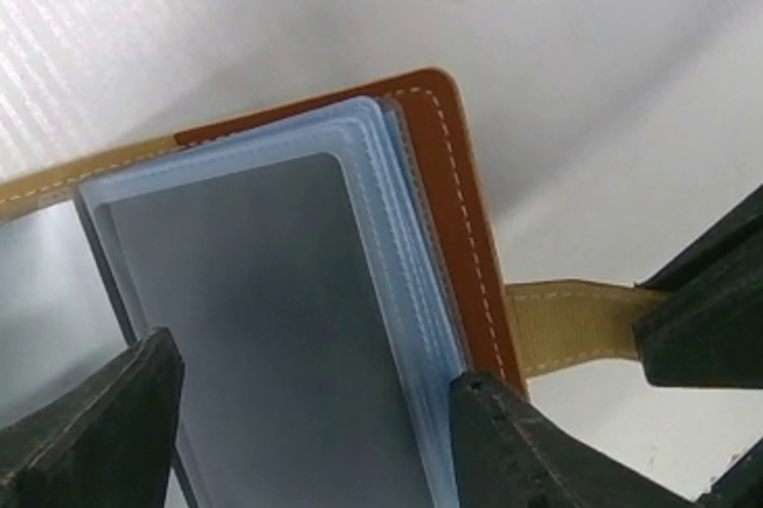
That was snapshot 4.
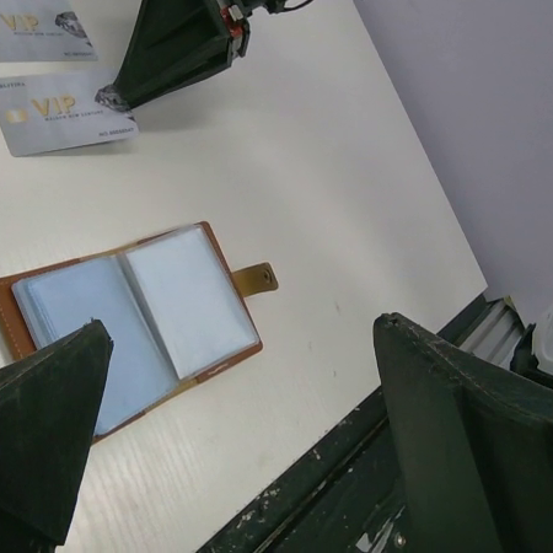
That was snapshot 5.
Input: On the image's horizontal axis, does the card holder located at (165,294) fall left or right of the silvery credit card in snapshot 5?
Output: right
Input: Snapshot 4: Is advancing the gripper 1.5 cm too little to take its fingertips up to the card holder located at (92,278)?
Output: yes
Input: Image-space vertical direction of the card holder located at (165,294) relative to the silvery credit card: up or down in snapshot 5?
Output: down
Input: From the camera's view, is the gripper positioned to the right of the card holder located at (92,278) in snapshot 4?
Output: yes
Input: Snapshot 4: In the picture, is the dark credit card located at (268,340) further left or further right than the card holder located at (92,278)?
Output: right
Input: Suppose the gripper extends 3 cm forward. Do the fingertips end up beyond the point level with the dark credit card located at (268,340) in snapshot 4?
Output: yes
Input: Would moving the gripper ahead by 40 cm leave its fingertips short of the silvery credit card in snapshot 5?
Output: no
